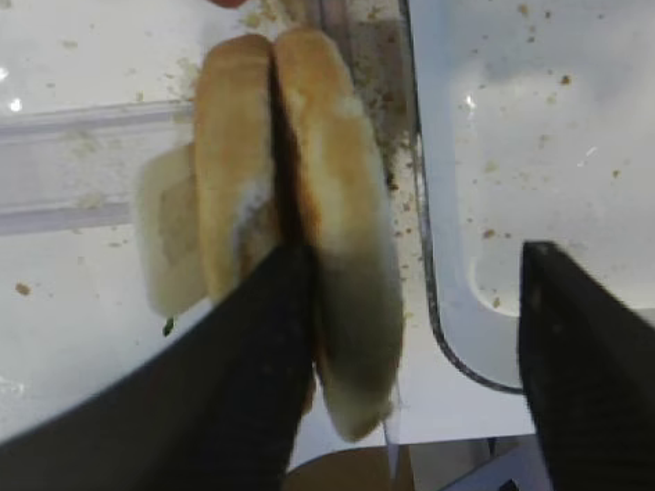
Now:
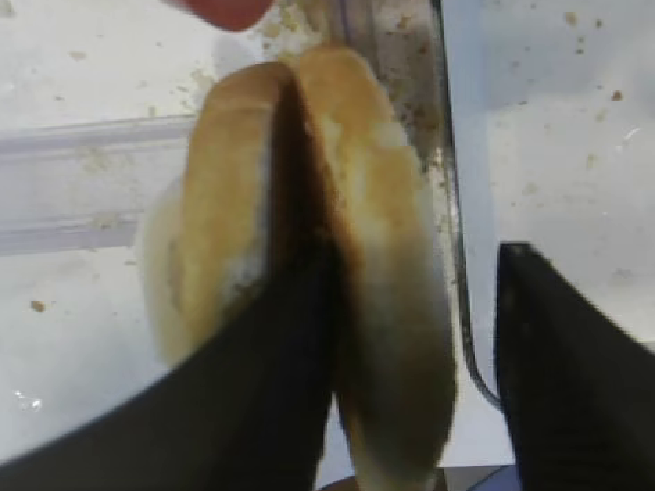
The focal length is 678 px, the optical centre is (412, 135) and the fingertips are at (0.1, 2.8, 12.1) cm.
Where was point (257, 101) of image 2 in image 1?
[255, 58]
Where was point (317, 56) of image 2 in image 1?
[290, 37]
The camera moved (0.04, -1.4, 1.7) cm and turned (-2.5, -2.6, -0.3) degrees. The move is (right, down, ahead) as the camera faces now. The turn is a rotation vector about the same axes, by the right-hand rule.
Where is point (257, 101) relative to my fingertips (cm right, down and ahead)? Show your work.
Match in image 1: (255, 58)
Lens distortion: small
Without the rotation = (255, 58) rotated by (2.5, 2.6, 0.3) degrees = (287, 28)
Shift in y = 28 - 101 = -73 px
Pixels from centre = 28 - 135 = -107 px
Depth = (focal length * move down - pixels from centre * move ahead) / shift = (678 * (-1.4) - (-107) * 1.7) / (-73) = (-949.2 - (-181.9)) / (-73) = -767.3 / (-73) = 10.5 cm
Right of the camera = (x - centre x) * depth / focal length = (257 - 412) * 10.5 / 678 = -2.4 cm
Down from the camera = (y - centre y) * depth / focal length = (101 - 135) * 10.5 / 678 = -0.5 cm
From the fingertips = (right, down, depth) - fingertips = (-2.4, -0.5, 10.5) - (0.1, 2.8, 12.1) = (-2.5, -3.3, -1.6) cm
Would the fingertips close on that exact spot? no
